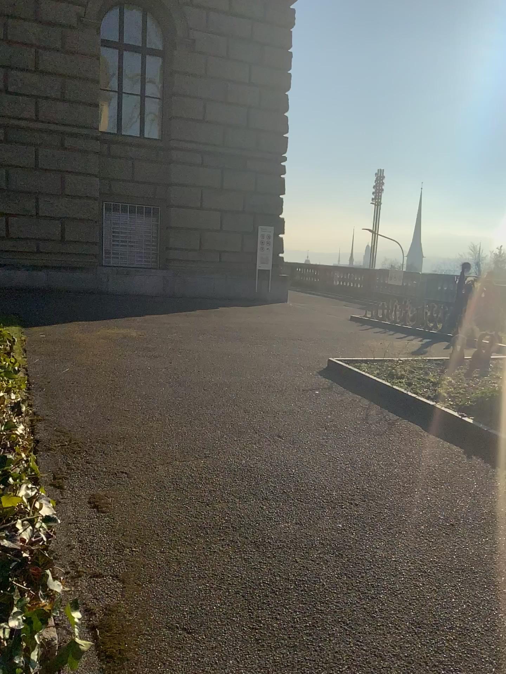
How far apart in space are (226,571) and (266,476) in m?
0.99

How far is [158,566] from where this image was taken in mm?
2391

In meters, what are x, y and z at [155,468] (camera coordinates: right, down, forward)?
(-0.57, 0.83, 3.33)

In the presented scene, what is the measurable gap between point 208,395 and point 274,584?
8.88 ft

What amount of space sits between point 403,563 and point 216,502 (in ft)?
3.24

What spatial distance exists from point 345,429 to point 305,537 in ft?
5.54

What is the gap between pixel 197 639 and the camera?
2.01 meters

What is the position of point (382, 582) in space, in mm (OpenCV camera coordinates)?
(555, 1077, 2387)

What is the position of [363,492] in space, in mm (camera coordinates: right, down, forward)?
(645, 941, 3232)

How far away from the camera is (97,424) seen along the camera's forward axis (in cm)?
399

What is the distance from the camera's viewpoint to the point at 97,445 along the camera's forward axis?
3.61 meters

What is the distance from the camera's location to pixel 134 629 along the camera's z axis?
6.66 ft

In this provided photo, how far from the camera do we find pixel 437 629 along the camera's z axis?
212 centimetres

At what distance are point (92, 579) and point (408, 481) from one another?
1.98 m

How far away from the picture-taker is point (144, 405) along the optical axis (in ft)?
14.8

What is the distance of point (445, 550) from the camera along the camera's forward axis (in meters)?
2.68

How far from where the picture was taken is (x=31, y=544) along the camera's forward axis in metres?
0.92
